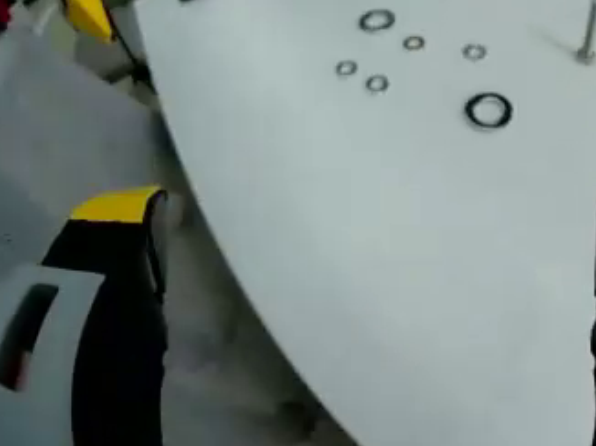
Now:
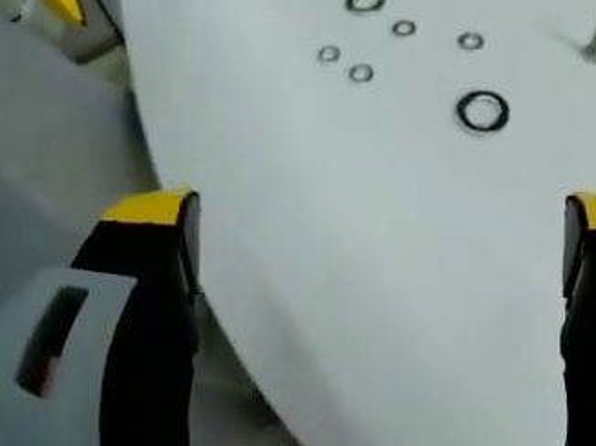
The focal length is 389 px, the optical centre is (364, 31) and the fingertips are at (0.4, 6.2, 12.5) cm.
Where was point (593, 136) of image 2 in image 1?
[592, 133]
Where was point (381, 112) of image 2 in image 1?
[393, 119]
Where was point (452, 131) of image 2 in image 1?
[460, 130]
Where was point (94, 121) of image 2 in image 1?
[124, 138]
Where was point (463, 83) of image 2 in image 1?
[469, 88]
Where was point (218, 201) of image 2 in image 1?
[245, 208]
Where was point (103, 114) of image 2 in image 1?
[133, 131]
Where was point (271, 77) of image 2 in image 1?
[290, 92]
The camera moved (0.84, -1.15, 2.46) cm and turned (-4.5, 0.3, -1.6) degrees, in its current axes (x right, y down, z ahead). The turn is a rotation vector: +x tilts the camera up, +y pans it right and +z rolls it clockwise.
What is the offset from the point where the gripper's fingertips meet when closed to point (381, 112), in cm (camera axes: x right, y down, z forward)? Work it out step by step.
Same point in image 1: (393, 119)
Lens distortion: small
Corrected for the turn = (393, 119) rotated by (4.5, -0.3, 1.6) degrees = (389, 88)
Shift in y = 88 - 112 = -24 px
Pixels from centre = 88 - 31 = 57 px
Depth = (focal length * move down - pixels from centre * move ahead) / shift = (389 * (-1.15) - 57 * 2.46) / (-24) = (-447.35 - 140.22) / (-24) = -587.57 / (-24) = 24.5 cm
Right of the camera = (x - centre x) * depth / focal length = (381 - 364) * 24.5 / 389 = 1.1 cm
Down from the camera = (y - centre y) * depth / focal length = (112 - 31) * 24.5 / 389 = 5.1 cm
Offset = (right, down, depth) - fingertips = (1.1, 5.1, 24.5) - (0.4, 6.2, 12.5) = (0.7, -1.1, 12.0) cm
Would closing now pinch that exact spot? no
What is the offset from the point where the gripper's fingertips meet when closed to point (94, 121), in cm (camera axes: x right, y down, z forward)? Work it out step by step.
Same point in image 1: (124, 138)
Lens distortion: too large to triangulate
Estimated depth ~ 24.6 cm
Right of the camera ~ -21.3 cm
Down from the camera ~ 7.1 cm
Offset = (right, down, depth) - fingertips = (-21.3, 7.1, 24.6) - (0.4, 6.2, 12.5) = (-21.7, 0.9, 12.1) cm
Would closing now pinch that exact spot? no
